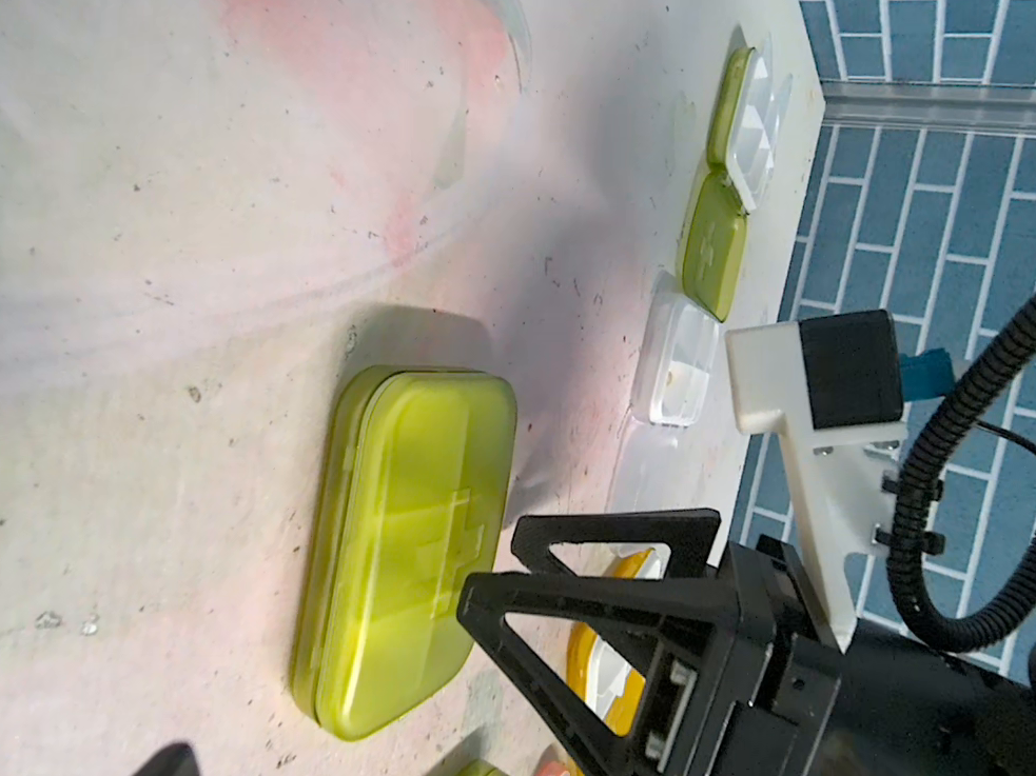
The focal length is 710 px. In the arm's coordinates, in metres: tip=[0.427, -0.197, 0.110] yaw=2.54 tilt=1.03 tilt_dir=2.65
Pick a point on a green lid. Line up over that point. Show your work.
Green lid: pixel (416, 479)
Where the gripper would land: (100, 525)
Offset right in the image ~ 0.075 m
Offset up in the image ~ -0.024 m (measured parallel to the ground, though from here the point appears above the landing spot)
Image right, in the arm's axes = (cos(yaw), sin(yaw)) = (cos(2.54), sin(2.54)) = (-0.824, 0.566)
Image up, in the arm's axes = (-sin(yaw), cos(yaw)) = (-0.566, -0.824)
Move = offset right * image right + offset up * image up = 0.075 * (-0.824, 0.566) + (-0.024) * (-0.566, -0.824) = (-0.048, 0.062) m
New position = tip + move = (0.427, -0.197) + (-0.048, 0.062) = (0.379, -0.135) m
Length of the move = sqrt((-0.048)**2 + 0.062**2) = 0.078 m
Already lined up (within 0.02 m)? 0.078 >= 0.02, so no
